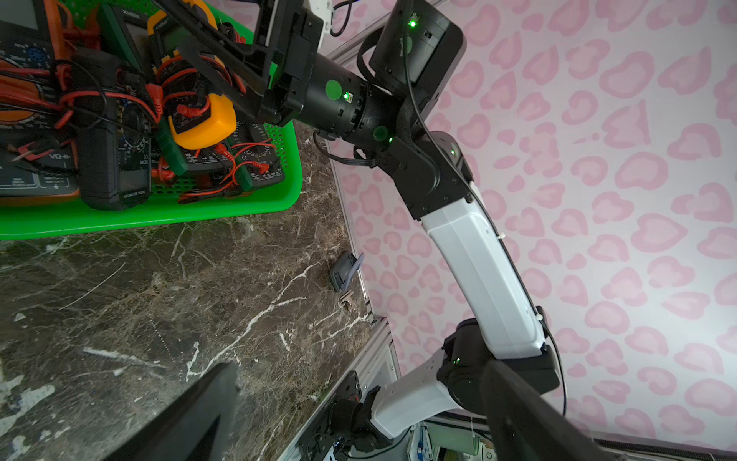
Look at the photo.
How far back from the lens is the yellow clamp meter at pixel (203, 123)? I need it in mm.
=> 261mm
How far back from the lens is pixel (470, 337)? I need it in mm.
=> 341mm
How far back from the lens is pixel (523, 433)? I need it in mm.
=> 76mm
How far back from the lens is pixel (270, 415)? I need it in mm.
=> 437mm
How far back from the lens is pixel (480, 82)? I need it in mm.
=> 598mm
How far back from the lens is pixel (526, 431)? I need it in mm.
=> 74mm
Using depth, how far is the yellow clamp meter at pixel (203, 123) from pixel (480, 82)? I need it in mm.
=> 595mm
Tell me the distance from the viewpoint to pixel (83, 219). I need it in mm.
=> 215mm
